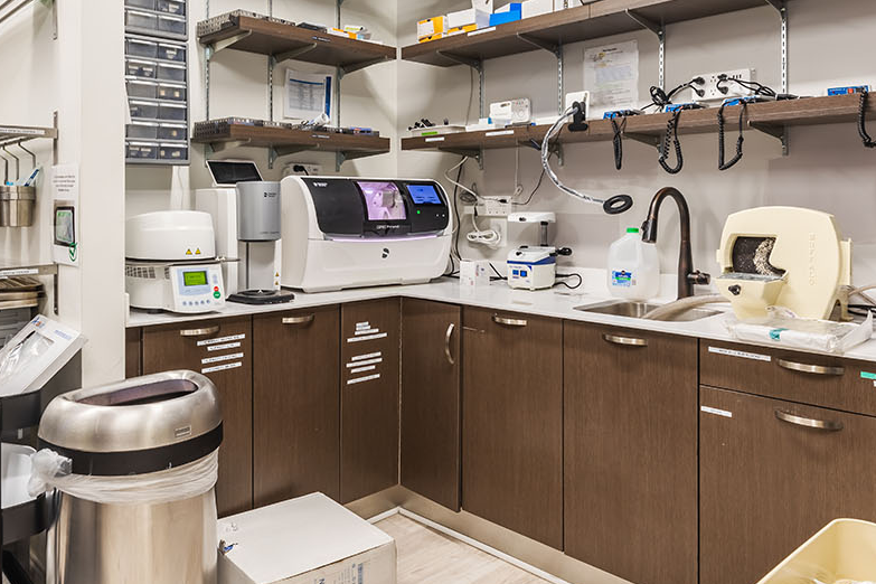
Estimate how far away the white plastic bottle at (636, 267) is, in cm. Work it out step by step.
Endpoints: (633, 227), (633, 299)
Physical size ≈ 26.7 cm
Apparent size = 299 − 227 = 72 px
Focal length ≈ 710 px
Distance = focal length × physical size / apparent size = 710 × 26.7 / 72 = 263.3 cm
